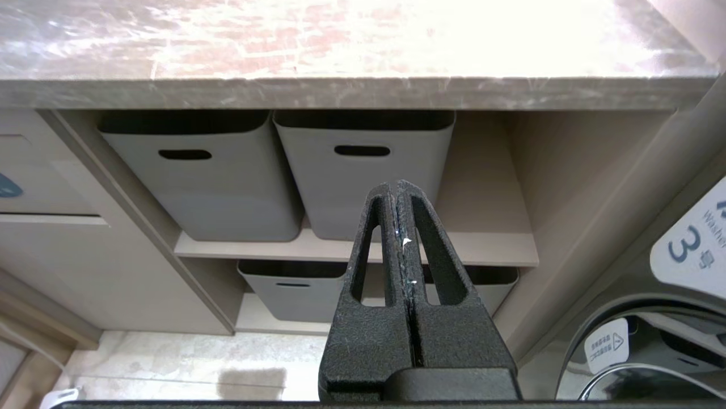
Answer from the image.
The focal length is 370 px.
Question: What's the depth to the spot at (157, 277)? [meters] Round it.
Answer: 0.80 meters

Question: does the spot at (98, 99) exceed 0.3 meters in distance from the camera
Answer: Yes

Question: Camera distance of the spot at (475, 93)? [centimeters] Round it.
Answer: 36 centimeters

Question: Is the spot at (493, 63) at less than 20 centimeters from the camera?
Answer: No

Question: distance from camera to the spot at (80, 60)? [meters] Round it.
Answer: 0.39 meters

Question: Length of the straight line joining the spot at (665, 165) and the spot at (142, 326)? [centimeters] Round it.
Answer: 125 centimeters

